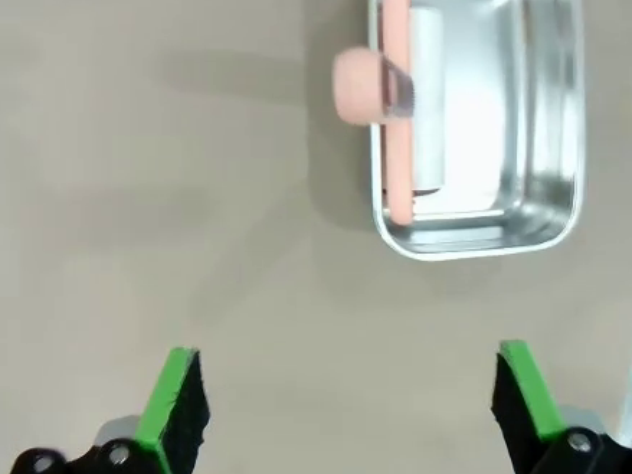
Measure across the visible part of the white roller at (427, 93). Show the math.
Actual size ≈ 10.1 cm
Endpoints: (426, 7), (430, 190)
Size in the image = √((430 - 426)² + (190 - 7)²) = 183 px
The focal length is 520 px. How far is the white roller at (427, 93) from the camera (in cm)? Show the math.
Distance = focal length × actual size / size in the image = 520 × 10.1 / 183 = 28.7 cm
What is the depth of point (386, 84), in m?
0.163
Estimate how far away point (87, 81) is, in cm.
28.5
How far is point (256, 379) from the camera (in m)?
0.336
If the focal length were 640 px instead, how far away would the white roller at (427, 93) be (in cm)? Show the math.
Distance = focal length × actual size / size in the image = 640 × 10.1 / 183 = 35.3 cm
